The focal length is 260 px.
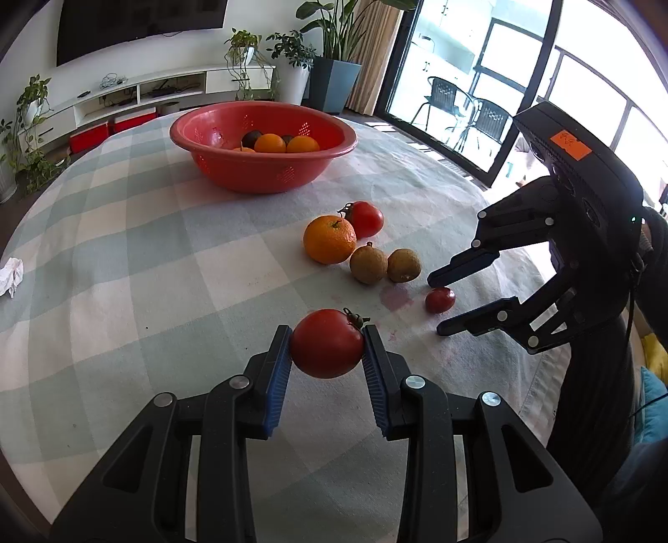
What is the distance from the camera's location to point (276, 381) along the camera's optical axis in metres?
0.083

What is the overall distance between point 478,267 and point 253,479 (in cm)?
20.4

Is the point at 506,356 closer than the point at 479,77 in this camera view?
Yes

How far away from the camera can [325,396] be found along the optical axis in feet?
0.430

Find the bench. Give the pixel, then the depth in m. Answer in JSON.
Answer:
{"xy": [146, 251], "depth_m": 0.168}

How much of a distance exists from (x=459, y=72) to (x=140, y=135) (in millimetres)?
2763

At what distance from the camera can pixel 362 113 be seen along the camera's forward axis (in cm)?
234.1

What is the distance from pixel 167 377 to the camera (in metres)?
0.116

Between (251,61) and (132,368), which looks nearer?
(132,368)

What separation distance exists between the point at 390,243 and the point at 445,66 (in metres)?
2.797

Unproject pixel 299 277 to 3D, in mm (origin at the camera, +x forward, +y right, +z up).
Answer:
(184, -19, -7)

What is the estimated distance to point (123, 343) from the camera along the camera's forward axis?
119 mm

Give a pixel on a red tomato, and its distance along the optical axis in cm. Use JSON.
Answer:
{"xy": [328, 343], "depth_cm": 10.8}

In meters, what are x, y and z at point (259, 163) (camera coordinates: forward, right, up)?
(0.187, -0.053, 0.081)

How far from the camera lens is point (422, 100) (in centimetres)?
217.8

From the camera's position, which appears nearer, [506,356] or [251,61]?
[506,356]

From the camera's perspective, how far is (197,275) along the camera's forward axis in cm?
16.5

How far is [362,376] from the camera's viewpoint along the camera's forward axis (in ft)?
0.469

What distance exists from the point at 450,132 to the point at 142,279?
2776 mm

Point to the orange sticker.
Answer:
(570,145)
